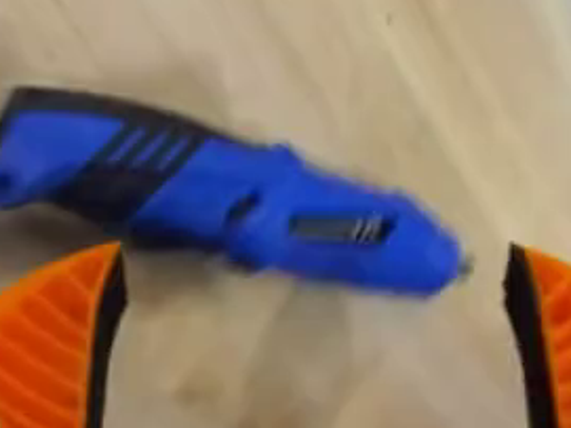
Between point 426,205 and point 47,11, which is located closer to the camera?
point 47,11

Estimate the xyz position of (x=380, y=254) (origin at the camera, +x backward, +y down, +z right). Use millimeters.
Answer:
(-328, 17, 41)

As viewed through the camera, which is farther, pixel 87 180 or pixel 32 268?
pixel 32 268

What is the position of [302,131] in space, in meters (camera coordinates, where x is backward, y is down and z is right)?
(-0.362, -0.038, 0.008)

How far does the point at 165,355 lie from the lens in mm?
324

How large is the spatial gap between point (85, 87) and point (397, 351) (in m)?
0.192

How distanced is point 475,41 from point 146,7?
182 mm

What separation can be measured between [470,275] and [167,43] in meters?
0.196

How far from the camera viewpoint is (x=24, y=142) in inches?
10.56

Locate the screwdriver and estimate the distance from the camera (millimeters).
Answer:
(211, 207), 295 millimeters

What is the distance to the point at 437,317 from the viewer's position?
39.3 centimetres

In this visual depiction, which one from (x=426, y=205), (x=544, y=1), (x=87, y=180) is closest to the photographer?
(x=87, y=180)

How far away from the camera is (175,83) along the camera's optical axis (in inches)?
13.14

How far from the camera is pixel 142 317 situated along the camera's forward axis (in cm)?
32.0

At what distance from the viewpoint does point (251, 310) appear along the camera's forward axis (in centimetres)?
34.4

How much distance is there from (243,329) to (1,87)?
14.0cm

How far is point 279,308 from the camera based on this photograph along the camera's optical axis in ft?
1.150

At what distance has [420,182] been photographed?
0.393 m
